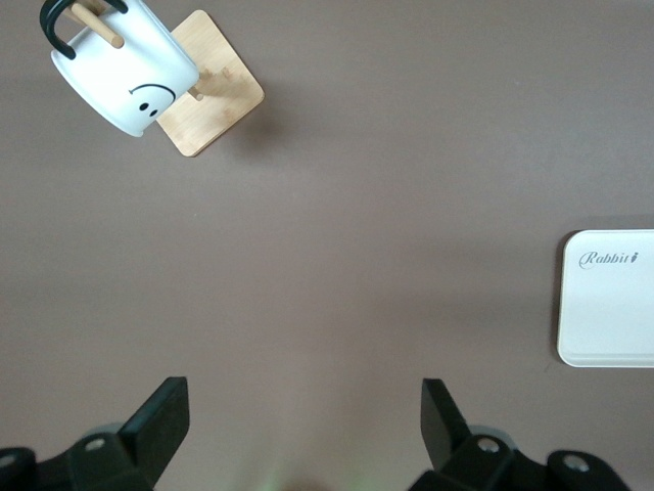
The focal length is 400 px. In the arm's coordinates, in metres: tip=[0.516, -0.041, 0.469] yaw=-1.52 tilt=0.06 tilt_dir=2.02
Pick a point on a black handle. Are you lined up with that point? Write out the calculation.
Black handle: at (48, 20)
Spot straight below the gripper: (341, 255)
Gap right in the image ≈ -0.206 m
Gap up in the image ≈ 0.222 m
Image right, in the arm's axes = (cos(yaw), sin(yaw)) = (cos(-1.52), sin(-1.52)) = (0.051, -0.999)
Image up, in the arm's axes = (-sin(yaw), cos(yaw)) = (0.999, 0.051)
Move = gap right * image right + gap up * image up = -0.206 * (0.051, -0.999) + 0.222 * (0.999, 0.051) = (0.211, 0.217) m
New position = tip + move = (0.516, -0.041) + (0.211, 0.217) = (0.727, 0.176) m
Length of the move = sqrt(0.211^2 + 0.217^2) = 0.303 m
Lined up (within 0.02 m)? 0.303 >= 0.02, so no
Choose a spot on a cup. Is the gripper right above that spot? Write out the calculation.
Cup: at (130, 84)
Spot straight below the gripper: (341, 255)
Gap right in the image ≈ -0.159 m
Gap up in the image ≈ 0.181 m
Image right, in the arm's axes = (cos(yaw), sin(yaw)) = (cos(-1.52), sin(-1.52)) = (0.051, -0.999)
Image up, in the arm's axes = (-sin(yaw), cos(yaw)) = (0.999, 0.051)
Move = gap right * image right + gap up * image up = -0.159 * (0.051, -0.999) + 0.181 * (0.999, 0.051) = (0.173, 0.168) m
New position = tip + move = (0.516, -0.041) + (0.173, 0.168) = (0.689, 0.127) m
Length of the move = sqrt(0.173^2 + 0.168^2) = 0.241 m
Lined up (within 0.02 m)? 0.241 >= 0.02, so no
